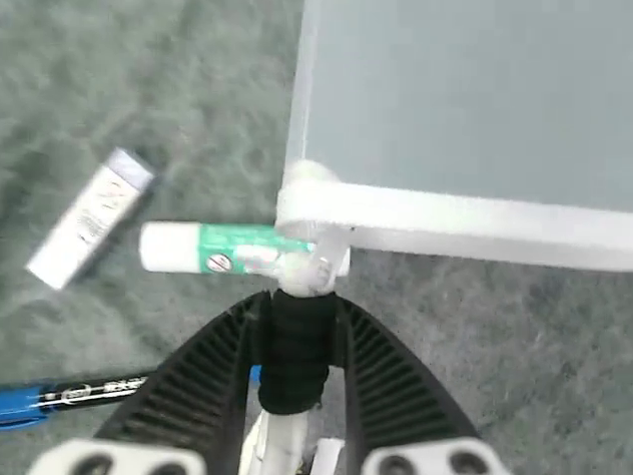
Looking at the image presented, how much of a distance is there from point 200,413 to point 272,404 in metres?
0.04

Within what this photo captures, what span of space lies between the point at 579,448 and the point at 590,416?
0.63 inches

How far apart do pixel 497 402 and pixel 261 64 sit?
18.3 centimetres

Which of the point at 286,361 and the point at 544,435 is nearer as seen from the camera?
the point at 286,361

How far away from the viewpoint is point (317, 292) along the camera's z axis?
0.13 meters

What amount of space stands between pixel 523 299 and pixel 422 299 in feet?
0.15

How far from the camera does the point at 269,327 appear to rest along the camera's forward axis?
0.12m

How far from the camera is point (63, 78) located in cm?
18.8

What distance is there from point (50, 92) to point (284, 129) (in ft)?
0.32

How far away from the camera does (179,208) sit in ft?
0.64

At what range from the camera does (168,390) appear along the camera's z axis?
0.301 ft

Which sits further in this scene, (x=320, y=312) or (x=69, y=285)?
(x=69, y=285)

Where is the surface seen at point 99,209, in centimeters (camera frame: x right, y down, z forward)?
(-8.6, -1.1, 18.2)

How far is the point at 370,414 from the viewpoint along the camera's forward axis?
0.09 metres

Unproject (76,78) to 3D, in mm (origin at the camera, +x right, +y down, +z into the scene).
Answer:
(-99, -65, 189)

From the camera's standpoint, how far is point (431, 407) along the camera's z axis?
3.48 inches

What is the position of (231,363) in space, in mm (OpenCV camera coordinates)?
(-19, 29, 103)

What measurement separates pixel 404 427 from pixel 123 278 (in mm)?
152

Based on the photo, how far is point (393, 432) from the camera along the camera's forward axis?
0.08m

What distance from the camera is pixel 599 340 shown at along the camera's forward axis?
204mm

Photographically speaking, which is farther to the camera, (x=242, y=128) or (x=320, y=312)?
(x=242, y=128)
